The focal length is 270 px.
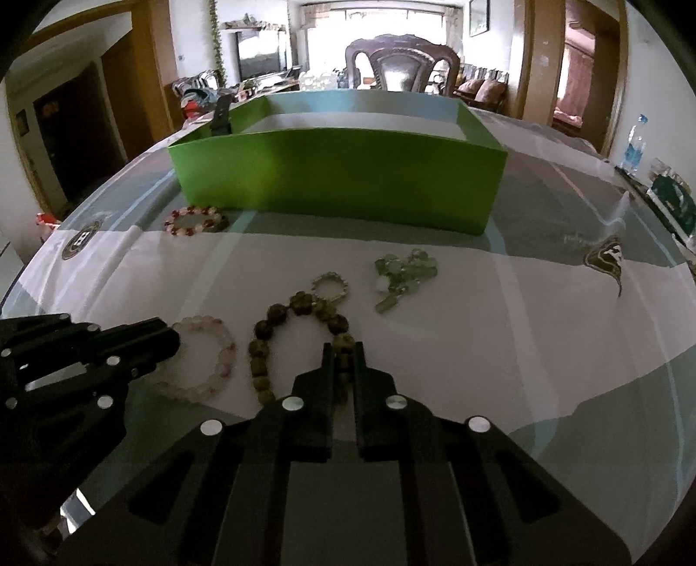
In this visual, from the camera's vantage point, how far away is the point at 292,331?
14.3cm

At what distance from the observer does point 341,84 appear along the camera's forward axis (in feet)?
12.554

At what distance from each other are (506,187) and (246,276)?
28.1cm

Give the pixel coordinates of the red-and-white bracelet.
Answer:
(194, 220)

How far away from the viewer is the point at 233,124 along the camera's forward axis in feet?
0.862

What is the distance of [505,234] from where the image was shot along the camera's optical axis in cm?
19.2

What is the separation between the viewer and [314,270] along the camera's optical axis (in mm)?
172

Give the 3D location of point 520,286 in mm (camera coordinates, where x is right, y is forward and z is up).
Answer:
(122, 156, -2)

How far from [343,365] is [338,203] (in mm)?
126

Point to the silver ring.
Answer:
[331, 285]

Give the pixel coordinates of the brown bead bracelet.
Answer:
(279, 340)

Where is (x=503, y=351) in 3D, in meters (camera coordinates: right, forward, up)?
(0.088, 0.127, -0.038)

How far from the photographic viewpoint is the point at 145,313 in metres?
0.151

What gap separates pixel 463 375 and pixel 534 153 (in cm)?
44.8

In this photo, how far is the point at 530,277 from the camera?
161 millimetres

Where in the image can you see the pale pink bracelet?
(209, 362)

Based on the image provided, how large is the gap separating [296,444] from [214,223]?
0.655ft

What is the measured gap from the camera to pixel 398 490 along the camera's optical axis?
0.282 ft

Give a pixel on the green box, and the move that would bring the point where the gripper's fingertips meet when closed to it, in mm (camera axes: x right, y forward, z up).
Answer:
[339, 179], offset (-4, 52, 110)

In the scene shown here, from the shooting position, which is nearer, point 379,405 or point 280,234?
point 379,405

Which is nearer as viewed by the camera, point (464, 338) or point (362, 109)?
point (464, 338)

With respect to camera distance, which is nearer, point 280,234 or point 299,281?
point 299,281
